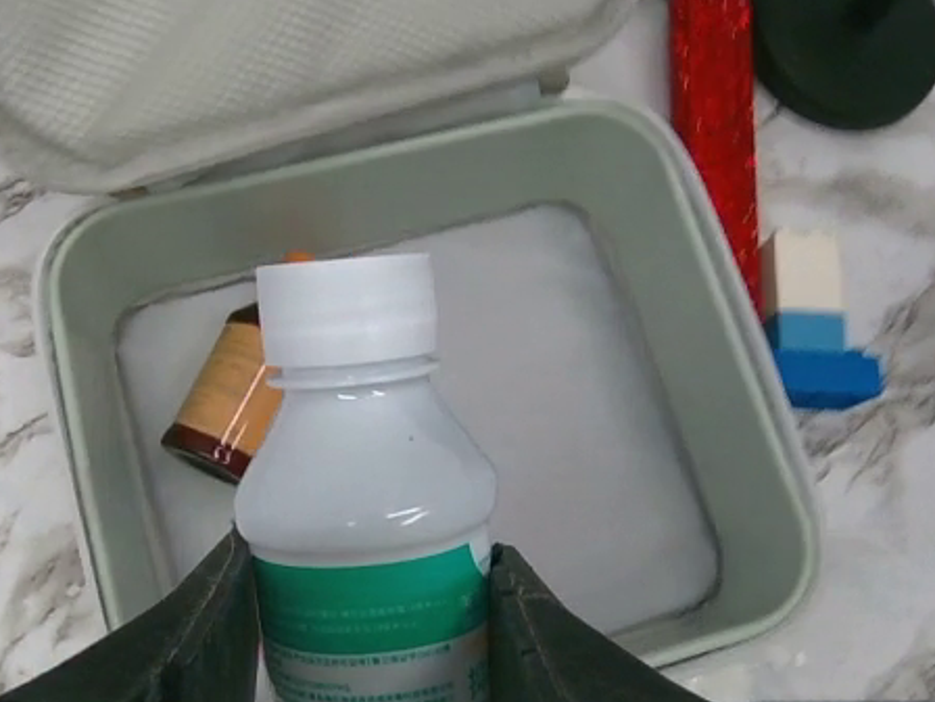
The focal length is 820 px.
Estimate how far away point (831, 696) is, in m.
0.375
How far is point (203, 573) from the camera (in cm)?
11.5
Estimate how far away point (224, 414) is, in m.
0.319
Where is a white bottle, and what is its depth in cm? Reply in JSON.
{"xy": [366, 492], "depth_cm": 11.9}
